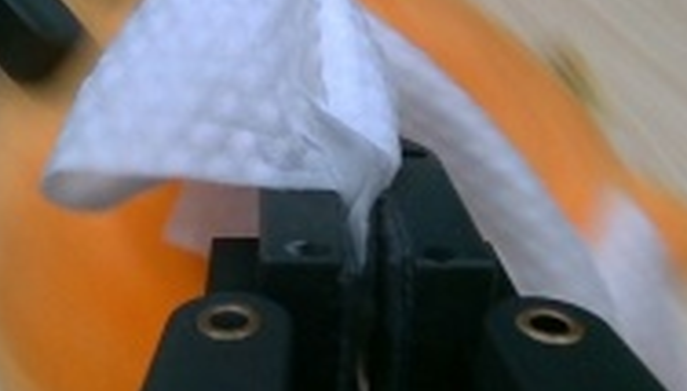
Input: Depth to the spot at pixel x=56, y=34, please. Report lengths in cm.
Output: Approximately 13.6 cm
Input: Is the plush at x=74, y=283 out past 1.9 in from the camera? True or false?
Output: True
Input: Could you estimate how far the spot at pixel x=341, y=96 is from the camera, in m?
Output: Approximately 0.087 m
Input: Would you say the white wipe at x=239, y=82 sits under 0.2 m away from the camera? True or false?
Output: True
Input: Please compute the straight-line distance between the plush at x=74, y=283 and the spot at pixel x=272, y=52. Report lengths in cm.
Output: Approximately 4.1 cm
